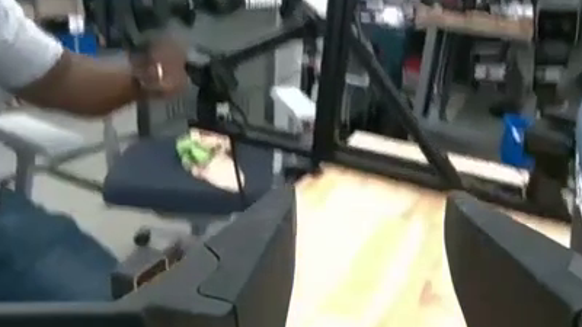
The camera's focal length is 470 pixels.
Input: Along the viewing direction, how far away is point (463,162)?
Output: 67.5cm.
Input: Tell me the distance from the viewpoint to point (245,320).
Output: 6.6cm.
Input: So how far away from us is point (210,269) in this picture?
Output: 6.9cm.
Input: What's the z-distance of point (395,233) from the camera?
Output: 52.1cm.
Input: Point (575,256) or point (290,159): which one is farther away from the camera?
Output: Point (290,159).
